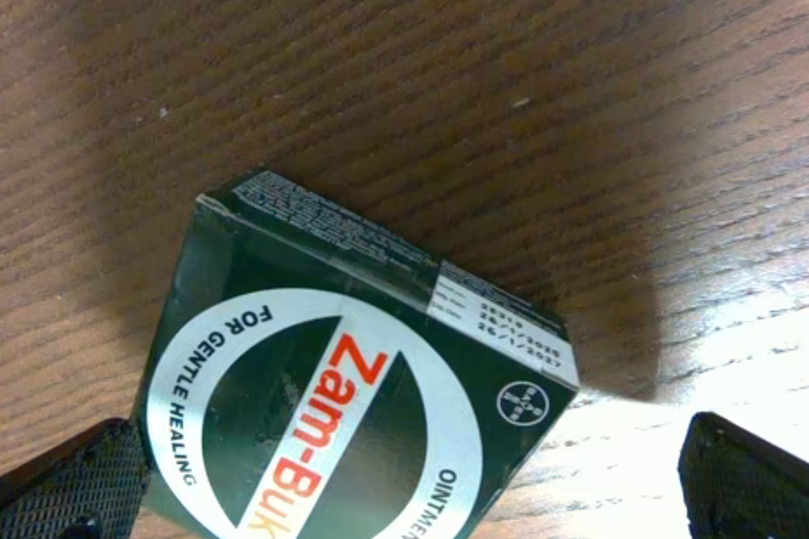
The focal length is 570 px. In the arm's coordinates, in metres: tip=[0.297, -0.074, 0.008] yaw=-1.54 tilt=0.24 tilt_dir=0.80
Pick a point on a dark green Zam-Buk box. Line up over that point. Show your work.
Dark green Zam-Buk box: pixel (361, 382)
Where the gripper would land: (392, 445)
Offset right in the picture ~ -0.004 m
Offset up in the picture ~ 0.016 m
Picture right, in the arm's axes = (cos(yaw), sin(yaw)) = (cos(-1.54), sin(-1.54)) = (0.031, -1.000)
Picture up, in the arm's axes = (-sin(yaw), cos(yaw)) = (1.000, 0.031)
Move = offset right * picture right + offset up * picture up = -0.004 * (0.031, -1.000) + 0.016 * (1.000, 0.031) = (0.016, 0.004) m
Goal = tip + move = (0.297, -0.074) + (0.016, 0.004) = (0.313, -0.070) m
Distance to move = sqrt(0.016**2 + 0.004**2) = 0.016 m
Lined up before moving (within 0.02 m)? 0.016 < 0.02, so yes
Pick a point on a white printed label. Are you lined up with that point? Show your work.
White printed label: pixel (473, 314)
Where the gripper would land: (392, 445)
Offset right in the picture ~ 0.012 m
Offset up in the picture ~ 0.025 m
Picture right, in the arm's axes = (cos(yaw), sin(yaw)) = (cos(-1.54), sin(-1.54)) = (0.031, -1.000)
Picture up, in the arm's axes = (-sin(yaw), cos(yaw)) = (1.000, 0.031)
Move = offset right * picture right + offset up * picture up = 0.012 * (0.031, -1.000) + 0.025 * (1.000, 0.031) = (0.025, -0.011) m
Goal = tip + move = (0.297, -0.074) + (0.025, -0.011) = (0.322, -0.085) m
Distance to move = sqrt(0.025**2 + (-0.011)**2) = 0.027 m
Lined up (within 0.02 m)? 0.027 >= 0.02, so no
